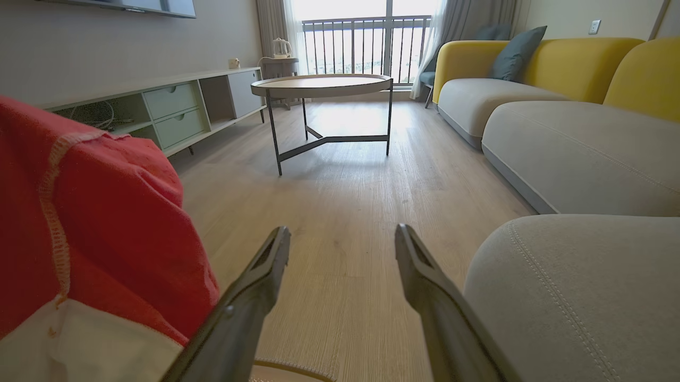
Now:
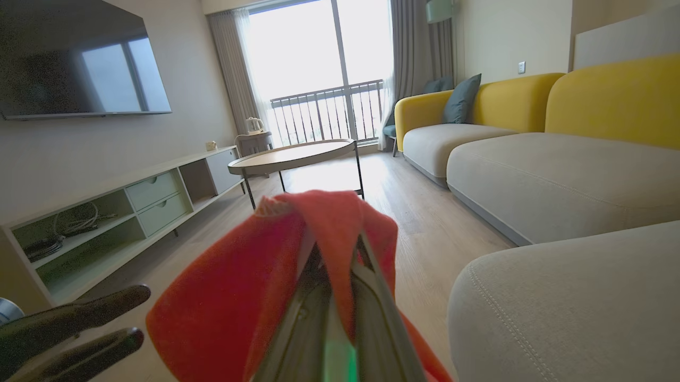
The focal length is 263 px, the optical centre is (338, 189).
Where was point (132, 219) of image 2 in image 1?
[148, 127]
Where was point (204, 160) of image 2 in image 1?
[225, 77]
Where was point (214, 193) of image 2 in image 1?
[233, 116]
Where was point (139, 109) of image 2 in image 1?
[160, 8]
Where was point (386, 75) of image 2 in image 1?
[436, 11]
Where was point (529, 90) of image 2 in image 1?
[598, 55]
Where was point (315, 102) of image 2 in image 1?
[351, 31]
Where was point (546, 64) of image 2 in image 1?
[625, 27]
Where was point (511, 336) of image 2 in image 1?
[553, 301]
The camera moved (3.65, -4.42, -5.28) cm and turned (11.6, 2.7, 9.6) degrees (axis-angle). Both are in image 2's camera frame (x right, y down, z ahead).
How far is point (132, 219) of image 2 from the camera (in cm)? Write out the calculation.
Match in image 1: (148, 127)
Lens distortion: small
With the camera's turn undone = (148, 127) rotated by (-11.6, -2.7, -9.6) degrees = (128, 214)
Shift in y = 214 − 219 = -5 px, too small to triangulate
Estimated depth ≈ 136.1 cm
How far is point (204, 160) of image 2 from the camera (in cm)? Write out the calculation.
Match in image 1: (225, 77)
Lens distortion: small
With the camera's turn undone = (225, 77) rotated by (-11.6, -2.7, -9.6) degrees = (204, 154)
Shift in y = 154 − 160 = -6 px, too small to triangulate
Estimated depth ≈ 200.9 cm
